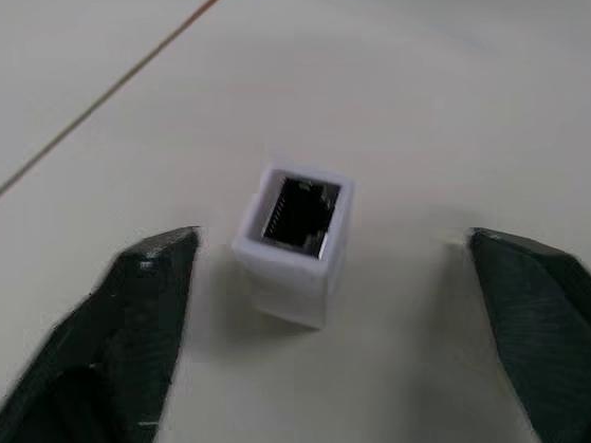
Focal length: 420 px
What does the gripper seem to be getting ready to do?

Pick up the small network coupler

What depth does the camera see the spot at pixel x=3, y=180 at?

12.2 cm

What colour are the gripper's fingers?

The gripper's fingers are black.

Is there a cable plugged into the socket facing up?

No, it's empty

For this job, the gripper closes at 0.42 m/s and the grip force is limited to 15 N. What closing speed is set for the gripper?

0.42 m/s

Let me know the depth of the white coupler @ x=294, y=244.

8.6 cm

